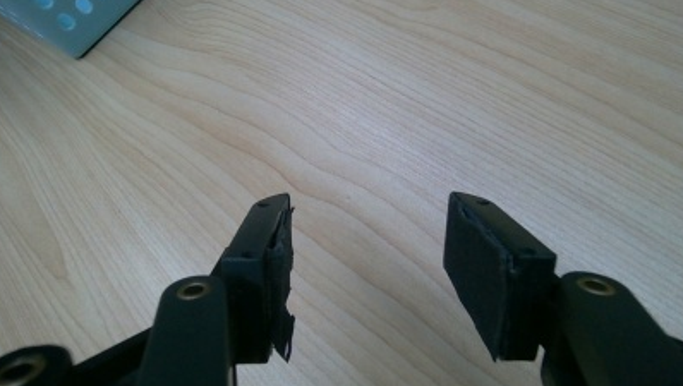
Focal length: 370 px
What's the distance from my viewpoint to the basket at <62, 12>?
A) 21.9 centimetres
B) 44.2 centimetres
A) 21.9 centimetres
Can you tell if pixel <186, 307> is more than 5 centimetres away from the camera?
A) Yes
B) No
A) Yes
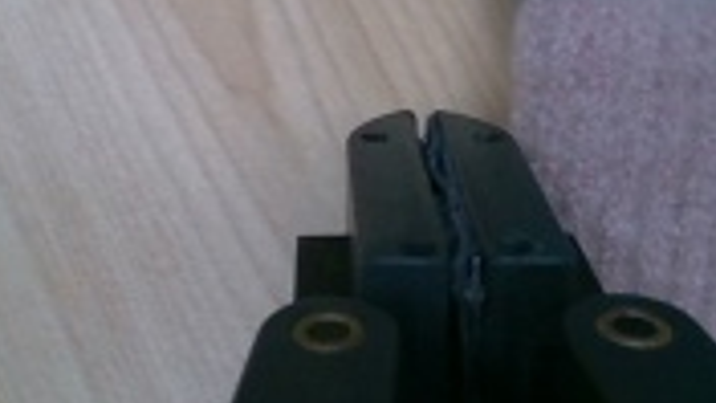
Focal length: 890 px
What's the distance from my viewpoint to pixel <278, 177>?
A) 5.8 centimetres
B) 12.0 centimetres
B) 12.0 centimetres
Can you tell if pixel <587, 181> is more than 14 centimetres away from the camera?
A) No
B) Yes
A) No
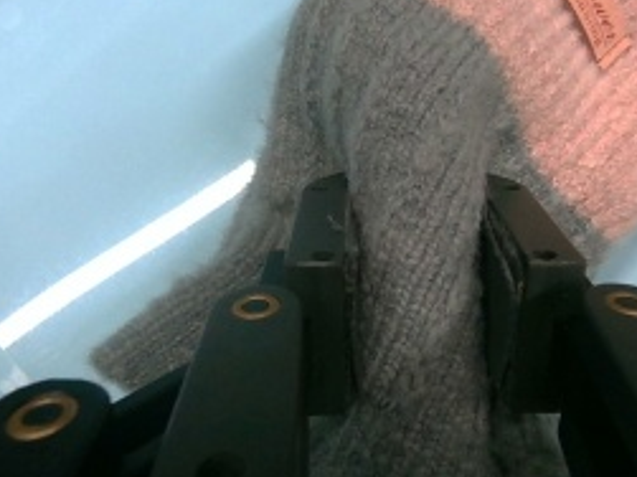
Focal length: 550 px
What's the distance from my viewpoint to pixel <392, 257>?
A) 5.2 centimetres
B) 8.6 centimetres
B) 8.6 centimetres
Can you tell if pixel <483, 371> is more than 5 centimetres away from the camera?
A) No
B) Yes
B) Yes
